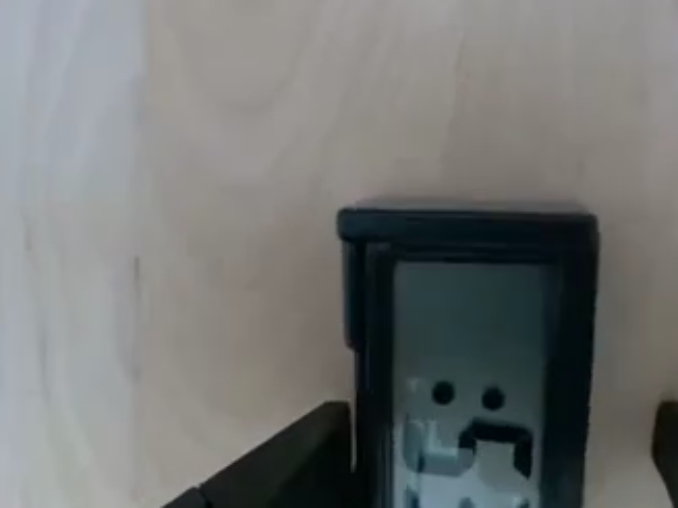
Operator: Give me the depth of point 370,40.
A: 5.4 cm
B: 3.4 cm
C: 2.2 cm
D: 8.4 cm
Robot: D
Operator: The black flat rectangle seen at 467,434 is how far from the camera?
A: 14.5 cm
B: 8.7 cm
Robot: B
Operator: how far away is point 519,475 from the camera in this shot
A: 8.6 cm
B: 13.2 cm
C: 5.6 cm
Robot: A
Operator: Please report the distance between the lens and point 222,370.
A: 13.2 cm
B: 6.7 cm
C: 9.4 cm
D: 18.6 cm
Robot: C
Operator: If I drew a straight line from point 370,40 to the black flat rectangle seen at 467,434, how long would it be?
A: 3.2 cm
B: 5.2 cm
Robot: B
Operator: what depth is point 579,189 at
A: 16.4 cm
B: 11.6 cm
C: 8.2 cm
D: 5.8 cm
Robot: C
